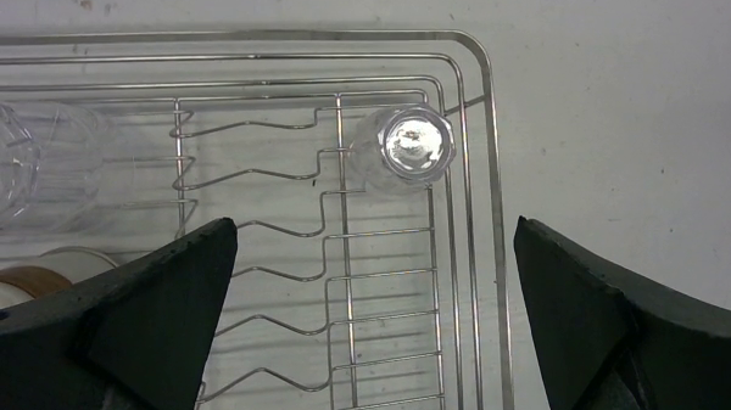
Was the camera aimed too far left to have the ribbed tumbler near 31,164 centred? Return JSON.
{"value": "no"}

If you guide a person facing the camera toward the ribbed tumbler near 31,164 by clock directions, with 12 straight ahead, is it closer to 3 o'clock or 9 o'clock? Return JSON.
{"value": "3 o'clock"}

